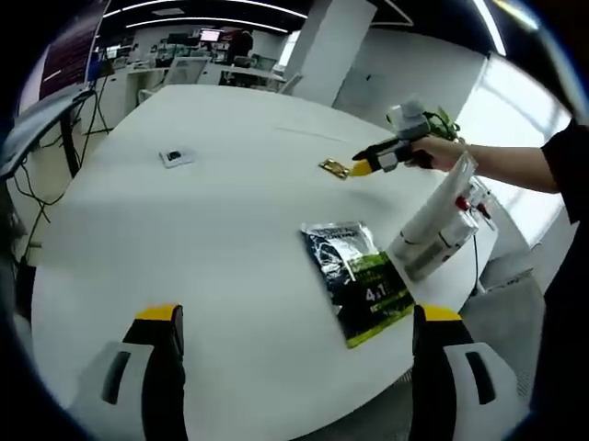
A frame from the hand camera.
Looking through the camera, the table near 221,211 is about 22.8 cm away.
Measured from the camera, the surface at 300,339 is 15.5 cm away.
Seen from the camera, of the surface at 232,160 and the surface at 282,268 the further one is the surface at 232,160.
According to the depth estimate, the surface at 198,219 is 20.8 cm from the camera.
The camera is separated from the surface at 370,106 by 270.9 cm.
